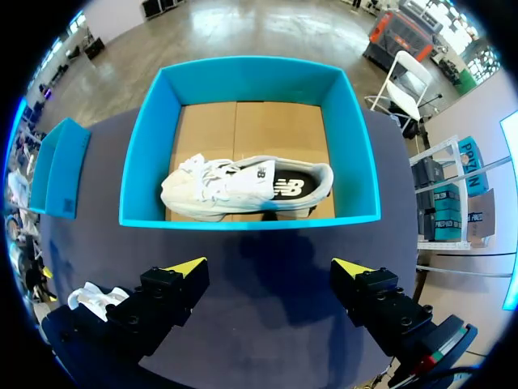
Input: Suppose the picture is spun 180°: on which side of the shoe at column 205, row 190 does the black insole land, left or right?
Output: left
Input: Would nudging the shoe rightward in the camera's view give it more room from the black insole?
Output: no
